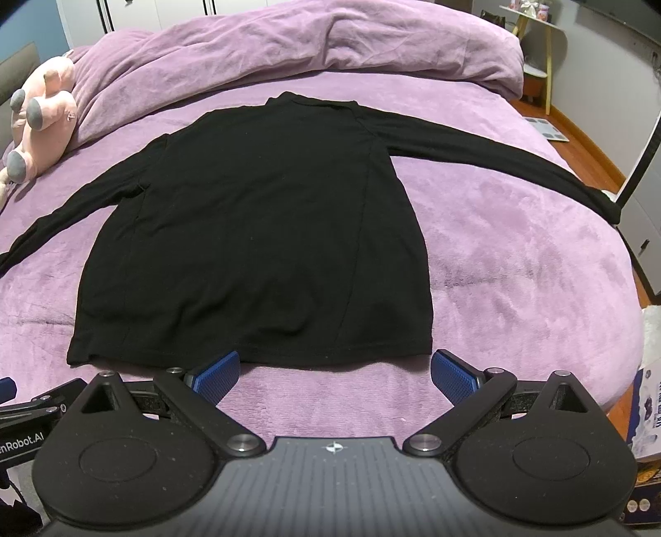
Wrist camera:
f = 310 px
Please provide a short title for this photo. Garment Laid Out Before a Gripper
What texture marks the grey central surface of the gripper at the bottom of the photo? Parallel ridges
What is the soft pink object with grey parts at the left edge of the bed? A plush toy
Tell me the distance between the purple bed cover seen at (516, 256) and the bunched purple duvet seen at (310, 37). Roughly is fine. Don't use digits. sixty-six centimetres
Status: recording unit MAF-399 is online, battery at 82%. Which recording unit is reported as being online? The recording unit reported as online is MAF-399.
